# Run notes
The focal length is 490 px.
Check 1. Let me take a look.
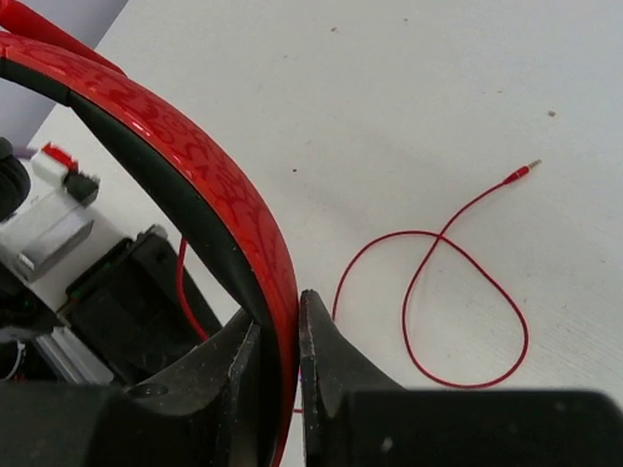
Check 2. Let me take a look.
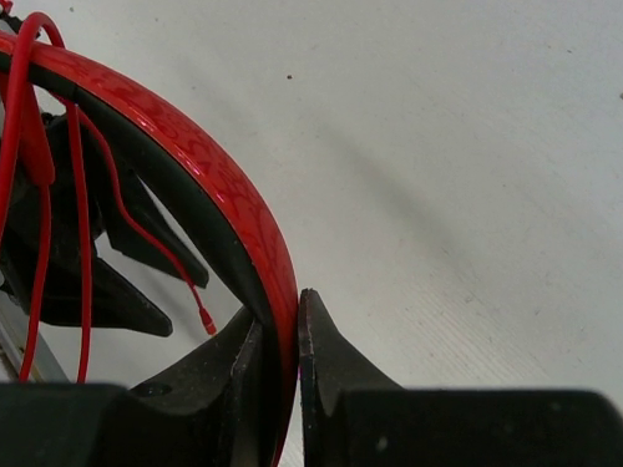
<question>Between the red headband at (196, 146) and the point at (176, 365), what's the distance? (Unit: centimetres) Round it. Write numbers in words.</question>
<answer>five centimetres</answer>
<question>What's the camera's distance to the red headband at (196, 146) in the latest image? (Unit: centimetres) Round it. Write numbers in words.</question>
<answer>eleven centimetres</answer>
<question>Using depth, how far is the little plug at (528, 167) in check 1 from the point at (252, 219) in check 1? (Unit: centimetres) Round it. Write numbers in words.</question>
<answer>forty-one centimetres</answer>
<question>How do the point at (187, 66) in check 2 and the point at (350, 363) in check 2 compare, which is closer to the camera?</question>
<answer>the point at (350, 363) in check 2</answer>
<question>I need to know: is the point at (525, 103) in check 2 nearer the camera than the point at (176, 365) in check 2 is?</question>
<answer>nope</answer>
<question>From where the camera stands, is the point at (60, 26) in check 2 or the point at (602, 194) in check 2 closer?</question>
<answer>the point at (602, 194) in check 2</answer>
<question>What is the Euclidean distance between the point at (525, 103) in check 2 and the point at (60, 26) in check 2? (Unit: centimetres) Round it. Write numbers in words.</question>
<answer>forty-seven centimetres</answer>
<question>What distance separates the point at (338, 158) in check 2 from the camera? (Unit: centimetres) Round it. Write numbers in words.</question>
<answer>forty-one centimetres</answer>
